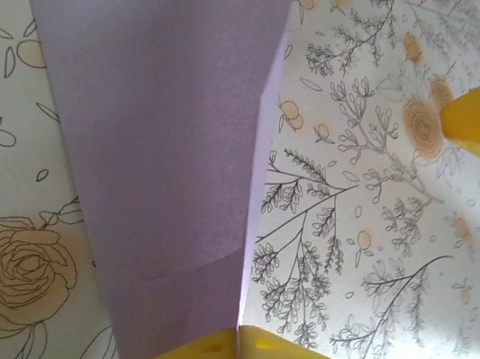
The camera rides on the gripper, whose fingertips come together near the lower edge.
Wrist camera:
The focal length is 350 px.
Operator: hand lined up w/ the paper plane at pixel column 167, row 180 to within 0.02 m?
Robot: no
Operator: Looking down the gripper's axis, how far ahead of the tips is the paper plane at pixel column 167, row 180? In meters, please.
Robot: approx. 0.040 m
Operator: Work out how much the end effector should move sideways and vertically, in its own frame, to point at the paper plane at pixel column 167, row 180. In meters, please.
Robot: 0.023 m to the left / 0.032 m up
